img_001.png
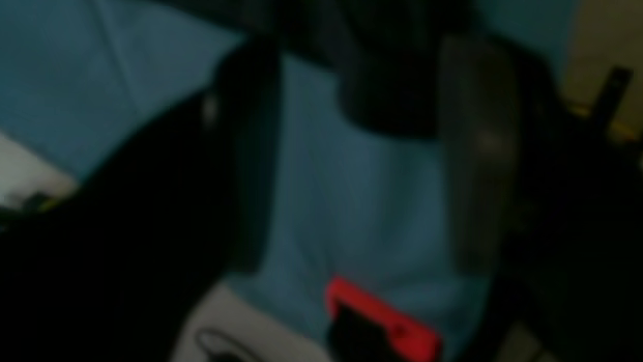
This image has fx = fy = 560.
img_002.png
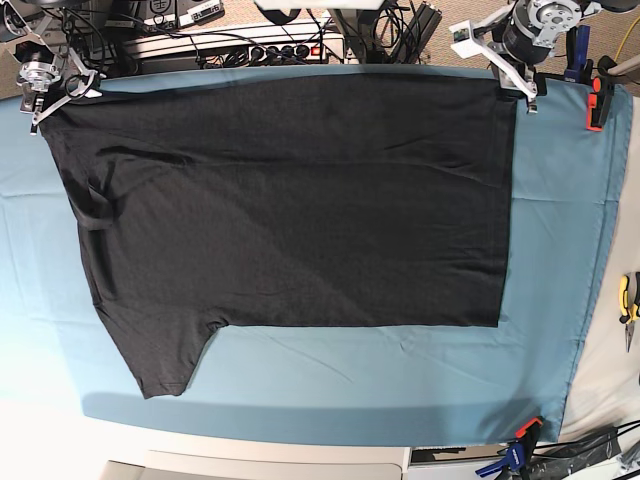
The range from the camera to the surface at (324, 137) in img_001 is 20.5 cm.
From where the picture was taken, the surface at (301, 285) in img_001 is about 30.3 cm away.
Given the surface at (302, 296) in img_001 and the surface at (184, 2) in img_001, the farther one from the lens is the surface at (302, 296) in img_001.
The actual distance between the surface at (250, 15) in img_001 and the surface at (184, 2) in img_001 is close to 3.4 cm.
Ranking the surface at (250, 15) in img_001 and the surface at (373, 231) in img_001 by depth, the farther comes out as the surface at (373, 231) in img_001.
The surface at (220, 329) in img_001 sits 47.2 cm from the camera.
